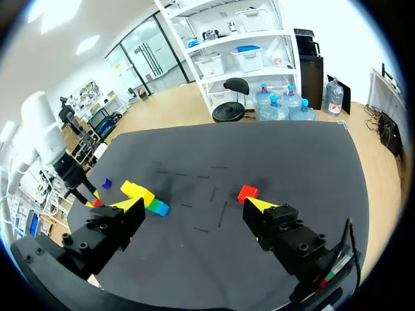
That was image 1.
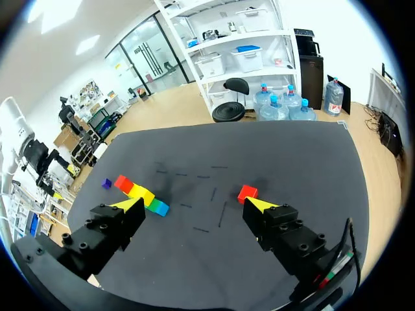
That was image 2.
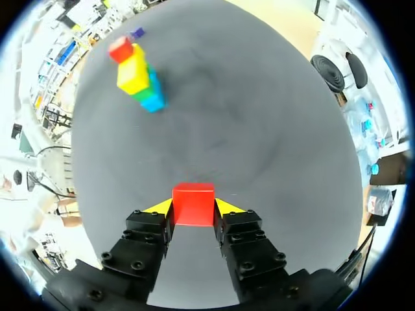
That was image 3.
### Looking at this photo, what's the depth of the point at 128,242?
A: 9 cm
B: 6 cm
B: 6 cm

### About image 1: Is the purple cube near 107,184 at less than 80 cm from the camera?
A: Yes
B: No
A: Yes

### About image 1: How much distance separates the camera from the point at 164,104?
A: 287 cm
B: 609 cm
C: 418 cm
A: 287 cm

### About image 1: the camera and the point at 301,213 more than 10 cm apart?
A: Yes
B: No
A: Yes

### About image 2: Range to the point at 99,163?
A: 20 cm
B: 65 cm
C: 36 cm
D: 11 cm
B: 65 cm

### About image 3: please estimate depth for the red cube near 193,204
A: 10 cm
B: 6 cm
A: 10 cm

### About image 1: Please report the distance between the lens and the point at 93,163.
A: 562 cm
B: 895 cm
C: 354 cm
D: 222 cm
D: 222 cm

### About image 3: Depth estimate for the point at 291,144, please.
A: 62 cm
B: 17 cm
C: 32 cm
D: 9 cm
B: 17 cm

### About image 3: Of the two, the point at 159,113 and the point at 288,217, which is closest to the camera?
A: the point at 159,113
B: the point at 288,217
B: the point at 288,217

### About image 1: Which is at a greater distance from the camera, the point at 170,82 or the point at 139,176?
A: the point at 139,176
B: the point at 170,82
B: the point at 170,82

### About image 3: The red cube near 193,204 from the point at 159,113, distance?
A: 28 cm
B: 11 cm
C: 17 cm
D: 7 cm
C: 17 cm

